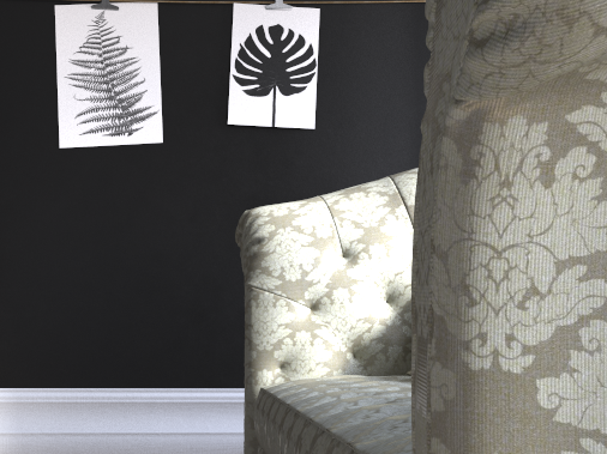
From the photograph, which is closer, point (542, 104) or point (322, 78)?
point (542, 104)

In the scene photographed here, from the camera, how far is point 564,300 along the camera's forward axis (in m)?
0.73

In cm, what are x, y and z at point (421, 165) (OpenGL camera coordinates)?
(9, 5, -82)

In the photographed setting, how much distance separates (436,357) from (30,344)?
163 inches

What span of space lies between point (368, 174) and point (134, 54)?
1205mm

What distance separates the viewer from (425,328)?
0.79 metres

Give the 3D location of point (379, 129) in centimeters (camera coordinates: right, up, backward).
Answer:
(35, 45, -497)

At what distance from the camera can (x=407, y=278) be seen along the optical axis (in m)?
2.98

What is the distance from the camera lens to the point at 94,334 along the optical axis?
4.71 metres

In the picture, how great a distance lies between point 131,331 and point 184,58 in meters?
1.27

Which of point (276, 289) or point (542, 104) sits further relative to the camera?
point (276, 289)

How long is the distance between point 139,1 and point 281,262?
7.62ft

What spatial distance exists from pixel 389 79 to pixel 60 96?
1.51 metres

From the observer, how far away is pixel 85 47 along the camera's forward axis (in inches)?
191

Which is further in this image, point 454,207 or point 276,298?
point 276,298

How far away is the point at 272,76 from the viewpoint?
492 cm

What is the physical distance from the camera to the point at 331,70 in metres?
4.97

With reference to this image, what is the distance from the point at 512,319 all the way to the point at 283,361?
2.21 meters

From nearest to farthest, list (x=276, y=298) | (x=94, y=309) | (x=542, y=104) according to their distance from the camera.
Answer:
(x=542, y=104), (x=276, y=298), (x=94, y=309)

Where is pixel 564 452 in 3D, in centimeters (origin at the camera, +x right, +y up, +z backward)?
(18, -15, -73)

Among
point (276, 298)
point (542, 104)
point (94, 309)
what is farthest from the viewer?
point (94, 309)

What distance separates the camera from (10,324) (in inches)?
184

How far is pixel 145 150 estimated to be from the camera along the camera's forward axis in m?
4.83
